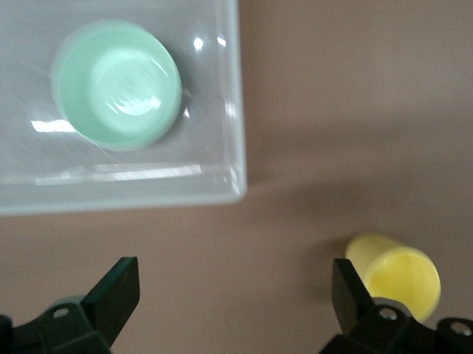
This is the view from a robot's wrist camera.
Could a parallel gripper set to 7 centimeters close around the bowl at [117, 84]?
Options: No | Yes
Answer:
No
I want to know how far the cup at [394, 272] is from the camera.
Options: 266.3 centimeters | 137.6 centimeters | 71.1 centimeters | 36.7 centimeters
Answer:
36.7 centimeters
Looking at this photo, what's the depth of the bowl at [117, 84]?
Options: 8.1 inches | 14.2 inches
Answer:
14.2 inches
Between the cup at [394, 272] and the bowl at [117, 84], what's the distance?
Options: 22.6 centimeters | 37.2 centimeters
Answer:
37.2 centimeters
